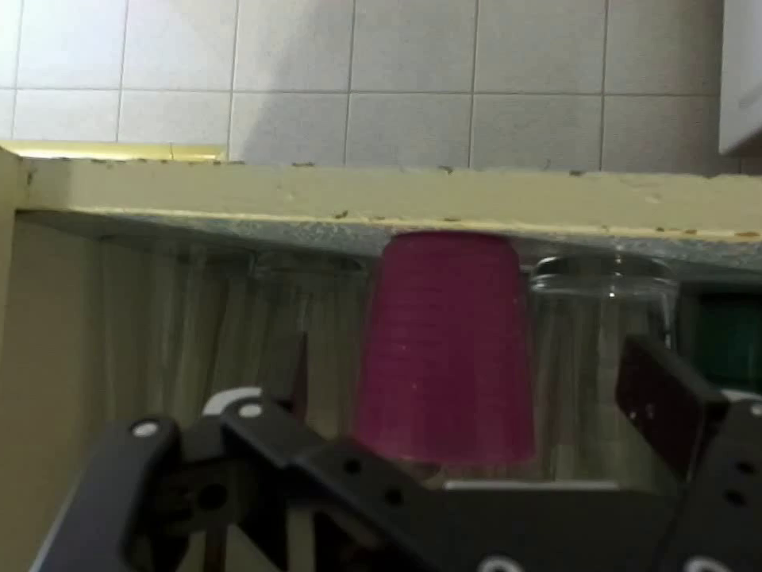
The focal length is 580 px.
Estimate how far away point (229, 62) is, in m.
0.533
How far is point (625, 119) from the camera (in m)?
0.488
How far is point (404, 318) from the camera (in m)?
0.221
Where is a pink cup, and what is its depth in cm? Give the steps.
Position in the image: (444, 414)
Endpoints: (443, 232), (443, 464)
Span in the image = 464 - 232 = 232 px
Real span ≈ 8.6 cm
Depth = focal length × real span / span in the image = 580 × 8.6 / 232 = 21.5 cm
